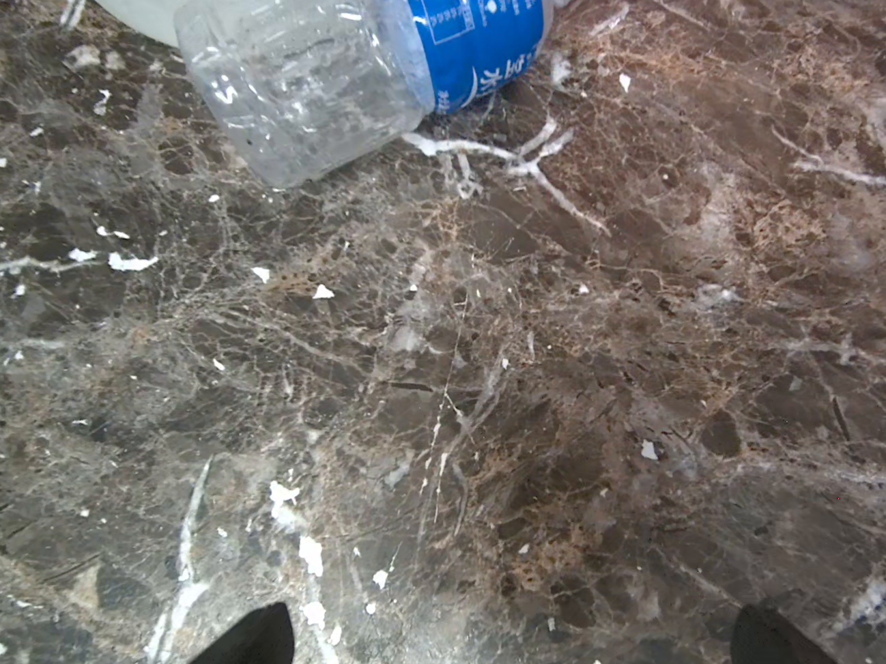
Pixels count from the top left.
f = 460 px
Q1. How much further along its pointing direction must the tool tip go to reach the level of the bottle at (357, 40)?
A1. 12.2 centimetres

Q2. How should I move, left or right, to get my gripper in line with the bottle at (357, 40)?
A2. Left

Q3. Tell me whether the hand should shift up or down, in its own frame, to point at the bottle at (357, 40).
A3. Up

